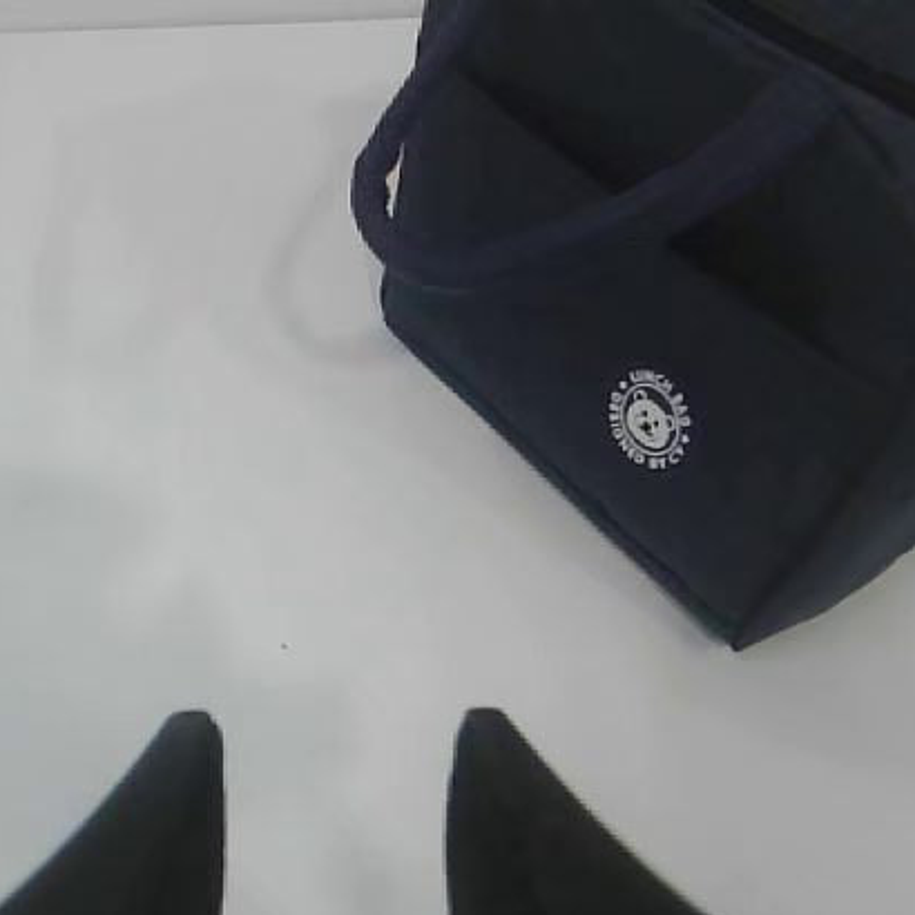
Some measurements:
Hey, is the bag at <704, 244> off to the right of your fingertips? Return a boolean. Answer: true
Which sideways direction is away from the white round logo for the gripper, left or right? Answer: left
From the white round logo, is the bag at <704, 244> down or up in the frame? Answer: up
